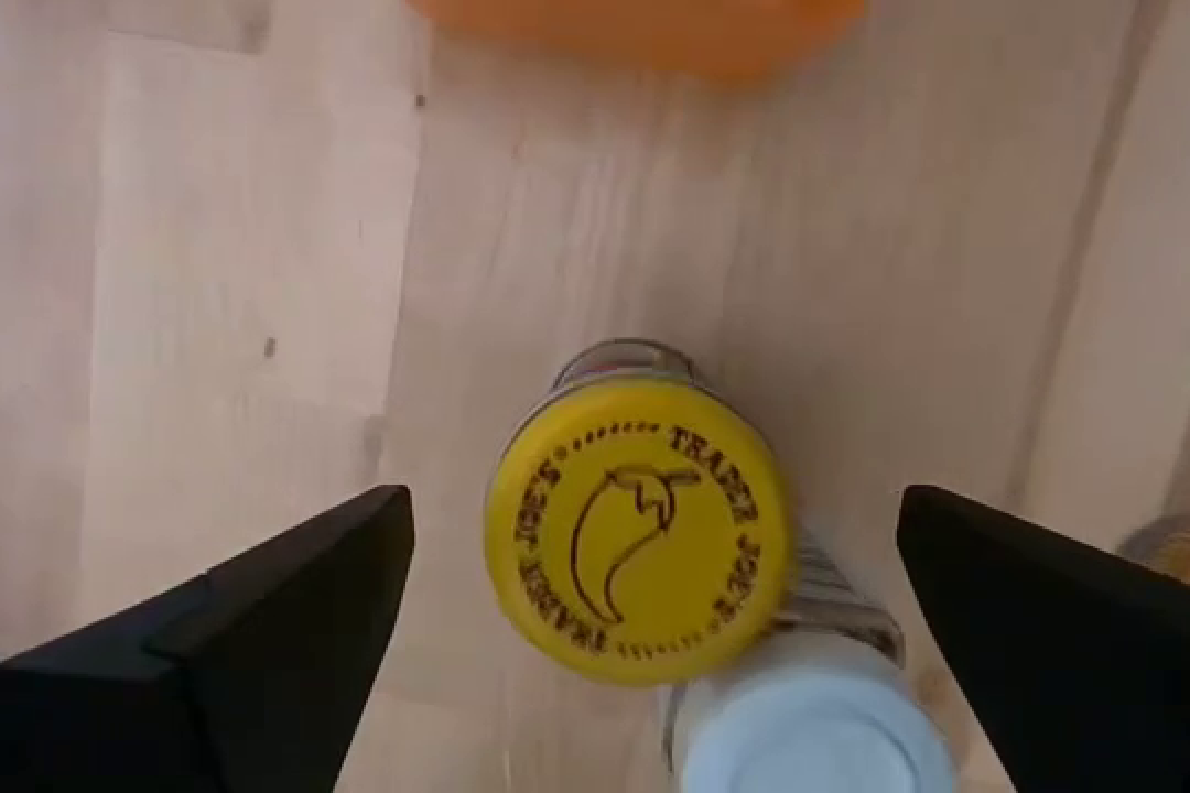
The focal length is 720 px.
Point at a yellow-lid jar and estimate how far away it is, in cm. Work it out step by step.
Pixel: (635, 549)
Edge pixels: (483, 535), (787, 518)
Size in pixels = √((787 - 483)² + (535 - 518)²) = 304 px
Physical size ≈ 4.6 cm
Distance from the camera = focal length × physical size / size in pixels = 720 × 4.6 / 304 = 10.9 cm
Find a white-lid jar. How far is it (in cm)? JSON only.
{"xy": [814, 717], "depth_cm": 11.1}
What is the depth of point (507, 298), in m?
0.209
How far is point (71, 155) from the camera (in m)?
0.207
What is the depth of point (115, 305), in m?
0.214
